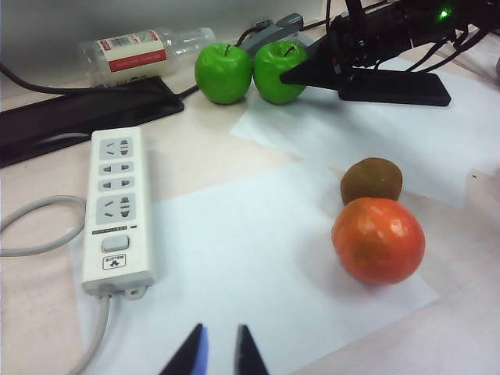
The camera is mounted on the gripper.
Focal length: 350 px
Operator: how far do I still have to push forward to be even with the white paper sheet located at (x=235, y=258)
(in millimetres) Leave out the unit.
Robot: 204
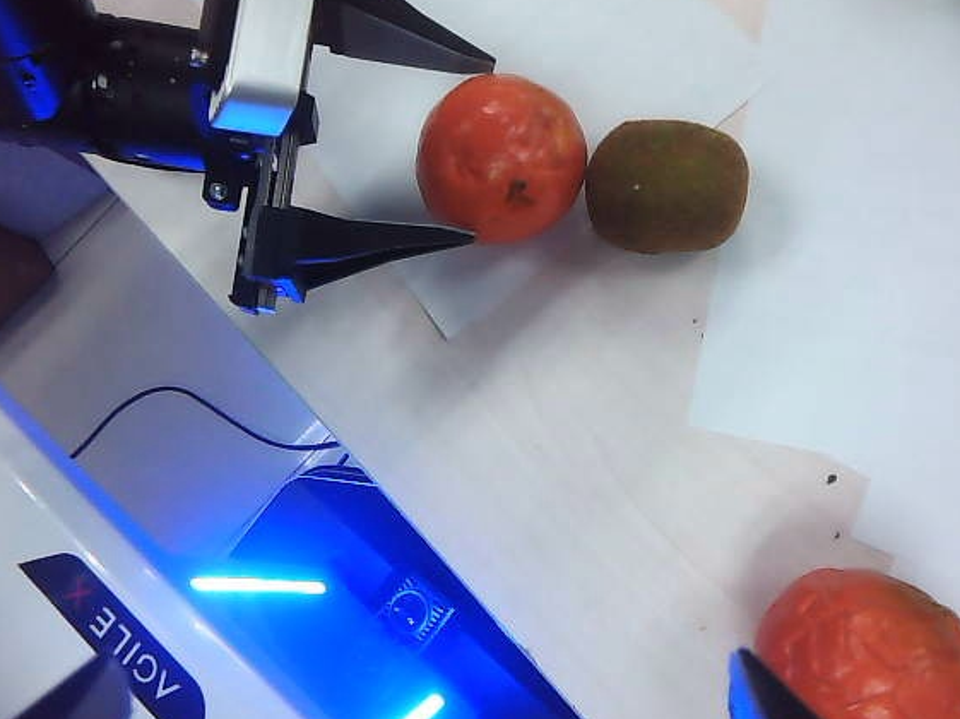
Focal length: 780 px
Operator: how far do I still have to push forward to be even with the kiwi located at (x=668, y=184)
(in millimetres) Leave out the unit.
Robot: 263
